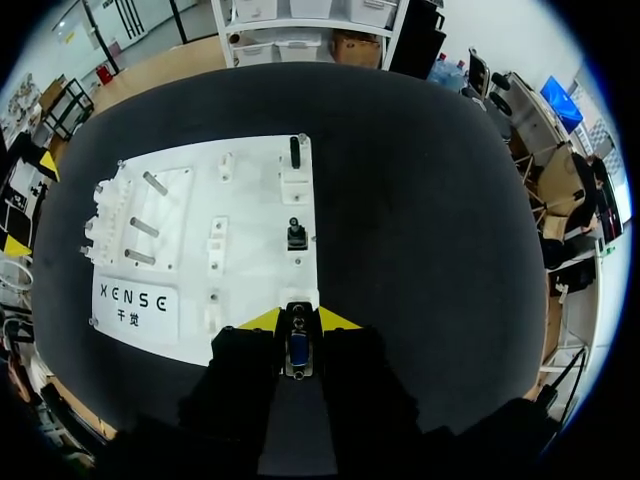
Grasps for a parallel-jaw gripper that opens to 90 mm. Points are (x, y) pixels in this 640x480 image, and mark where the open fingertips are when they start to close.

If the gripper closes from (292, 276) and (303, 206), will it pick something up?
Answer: Yes

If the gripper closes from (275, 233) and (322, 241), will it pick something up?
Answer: Yes

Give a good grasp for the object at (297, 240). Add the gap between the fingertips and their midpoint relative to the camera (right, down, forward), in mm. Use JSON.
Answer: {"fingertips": [[276, 238], [319, 240]], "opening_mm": 38, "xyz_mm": [-9, 5, 187]}

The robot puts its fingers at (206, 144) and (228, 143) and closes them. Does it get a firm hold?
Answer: No

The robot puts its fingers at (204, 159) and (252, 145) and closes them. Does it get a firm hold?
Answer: No

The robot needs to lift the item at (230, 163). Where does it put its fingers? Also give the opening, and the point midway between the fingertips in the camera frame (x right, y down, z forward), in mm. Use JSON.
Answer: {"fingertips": [[214, 166], [242, 165]], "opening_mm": 35, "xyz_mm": [-89, -75, 214]}

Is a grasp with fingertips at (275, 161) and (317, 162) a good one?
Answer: Yes

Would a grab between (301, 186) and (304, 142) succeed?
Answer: Yes

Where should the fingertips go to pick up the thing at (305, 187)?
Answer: [[275, 162], [317, 166]]

